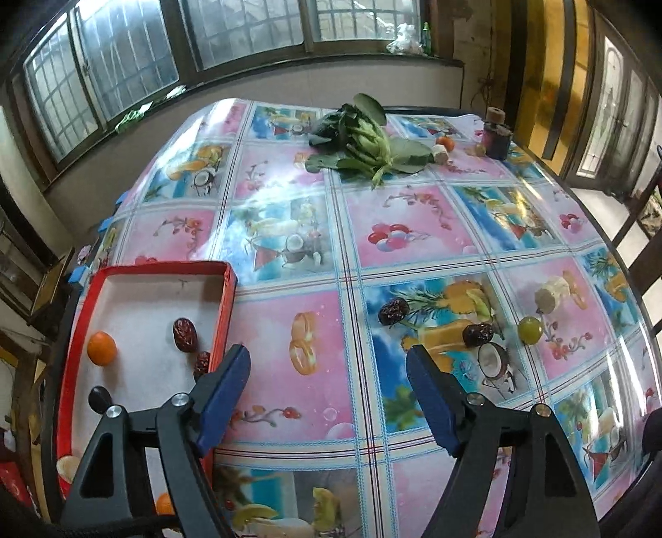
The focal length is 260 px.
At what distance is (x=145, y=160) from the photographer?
3.351 ft

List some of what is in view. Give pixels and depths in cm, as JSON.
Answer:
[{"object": "table", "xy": [297, 455], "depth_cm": 14.8}]

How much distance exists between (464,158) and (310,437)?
1.464 feet

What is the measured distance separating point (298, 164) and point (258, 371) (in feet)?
1.01

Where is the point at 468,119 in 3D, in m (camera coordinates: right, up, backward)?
(0.337, 0.385, -0.456)

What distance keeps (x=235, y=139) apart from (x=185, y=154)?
0.09m

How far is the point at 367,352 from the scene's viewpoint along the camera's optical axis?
19.0cm

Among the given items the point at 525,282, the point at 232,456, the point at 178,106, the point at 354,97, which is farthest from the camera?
the point at 178,106

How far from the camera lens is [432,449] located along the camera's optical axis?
0.14m

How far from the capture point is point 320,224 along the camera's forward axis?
0.913ft

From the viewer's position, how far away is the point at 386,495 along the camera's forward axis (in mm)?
124

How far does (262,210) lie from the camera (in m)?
0.31

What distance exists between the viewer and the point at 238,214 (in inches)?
12.17

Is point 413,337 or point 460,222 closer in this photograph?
point 413,337

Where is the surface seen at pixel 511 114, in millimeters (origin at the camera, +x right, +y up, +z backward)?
(985, 892, -886)

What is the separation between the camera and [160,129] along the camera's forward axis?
927 millimetres

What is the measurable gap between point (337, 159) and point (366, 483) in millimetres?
395

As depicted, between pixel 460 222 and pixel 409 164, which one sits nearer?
pixel 460 222
